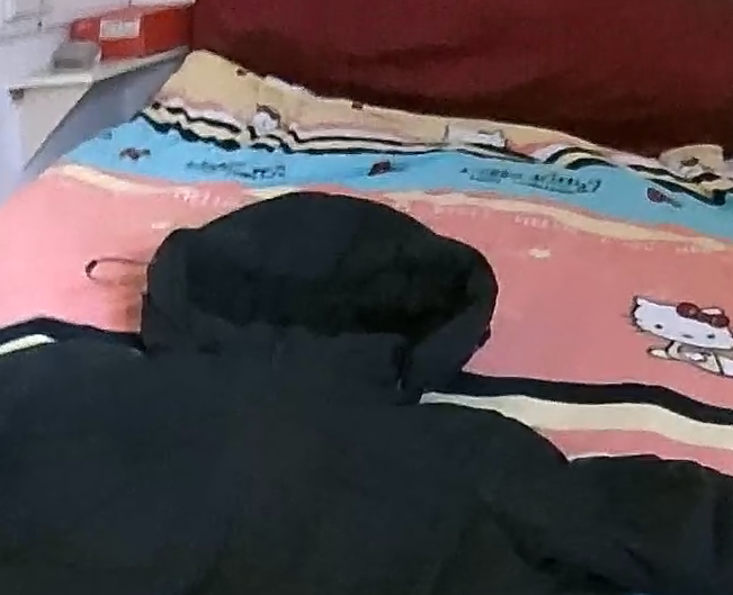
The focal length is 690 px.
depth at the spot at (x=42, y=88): 1467 mm.
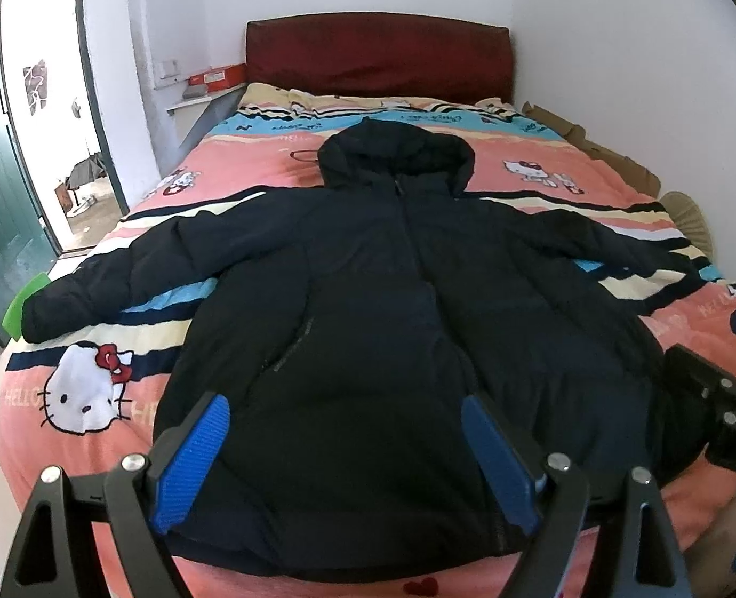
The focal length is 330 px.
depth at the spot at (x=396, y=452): 190 mm.
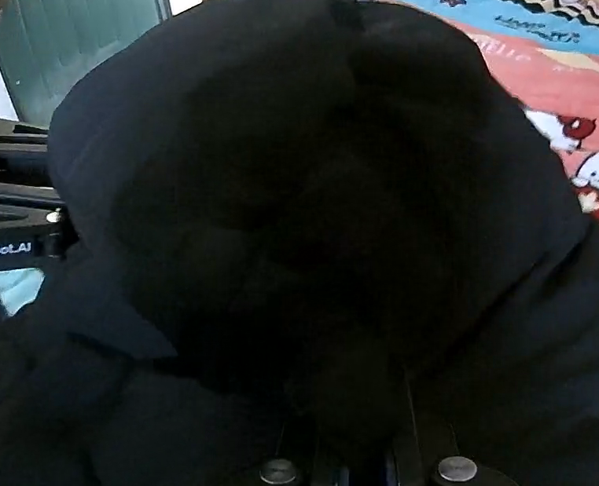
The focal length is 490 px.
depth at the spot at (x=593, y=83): 600 mm.
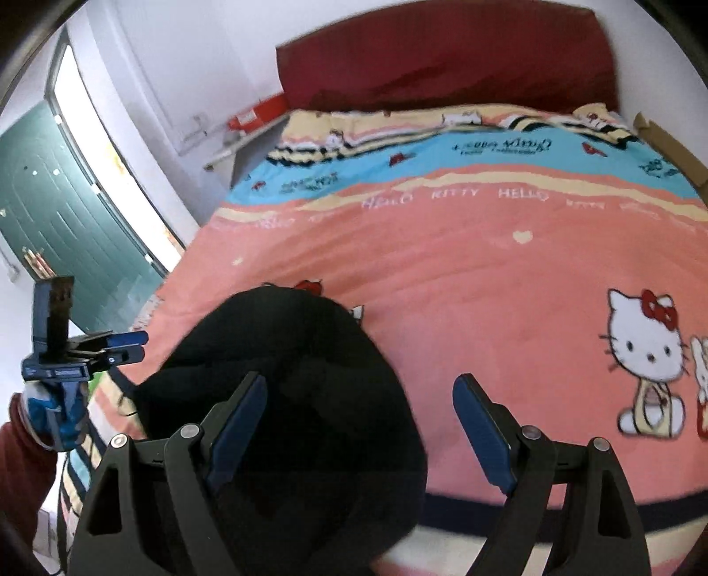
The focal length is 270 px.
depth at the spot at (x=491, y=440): 71 mm.
